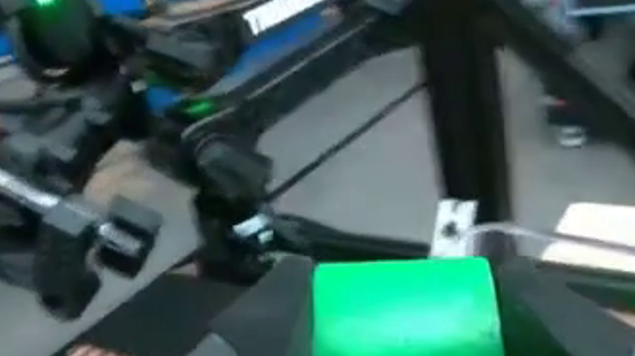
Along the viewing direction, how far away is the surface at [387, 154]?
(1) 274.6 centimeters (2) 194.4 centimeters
(1)
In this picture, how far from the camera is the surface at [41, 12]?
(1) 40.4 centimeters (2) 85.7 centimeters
(1)
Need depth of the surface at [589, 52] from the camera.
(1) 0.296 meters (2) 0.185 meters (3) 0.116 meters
(1)
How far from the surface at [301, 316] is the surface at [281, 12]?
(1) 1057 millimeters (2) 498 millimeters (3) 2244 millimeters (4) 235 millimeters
(2)
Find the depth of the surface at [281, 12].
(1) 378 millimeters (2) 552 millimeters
(2)
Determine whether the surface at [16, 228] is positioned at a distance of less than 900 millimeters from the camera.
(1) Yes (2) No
(1)
